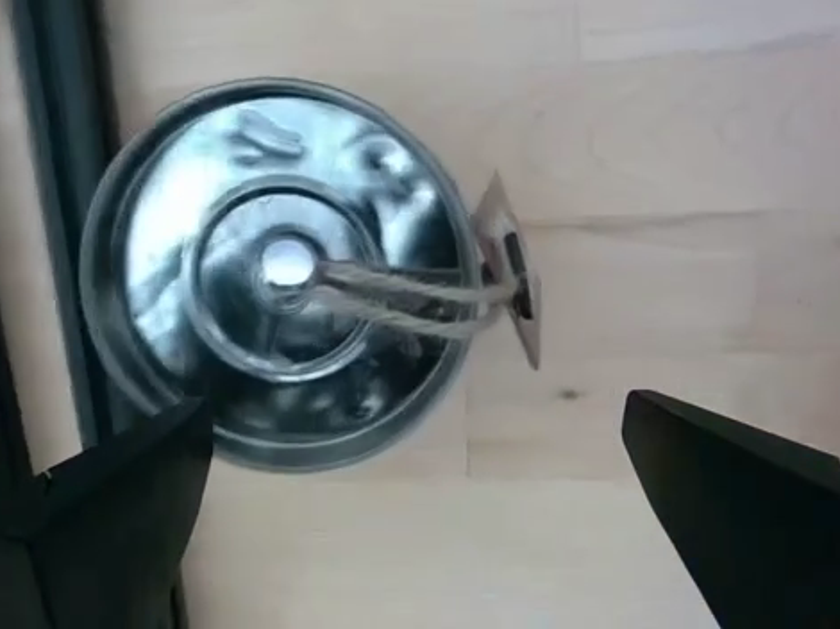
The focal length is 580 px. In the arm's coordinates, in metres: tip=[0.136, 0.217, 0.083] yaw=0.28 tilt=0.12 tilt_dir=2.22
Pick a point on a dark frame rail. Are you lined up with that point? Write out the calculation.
Dark frame rail: at (52, 199)
Spot straight below the gripper: (402, 305)
Error right in the image ≈ -0.111 m
Error up in the image ≈ 0.037 m
Image right, in the arm's axes = (cos(yaw), sin(yaw)) = (cos(0.28), sin(0.28)) = (0.961, 0.276)
Image up, in the arm's axes = (-sin(yaw), cos(yaw)) = (-0.276, 0.961)
Move = error right × image right + error up × image up = -0.111 × (0.961, 0.276) + 0.037 × (-0.276, 0.961) = (-0.117, 0.005) m
Target = tip + move = (0.136, 0.217) + (-0.117, 0.005) = (0.019, 0.222) m
Distance to move = √((-0.117)² + 0.005²) = 0.117 m
Lined up (within 0.02 m)? 0.117 ≥ 0.02, so no
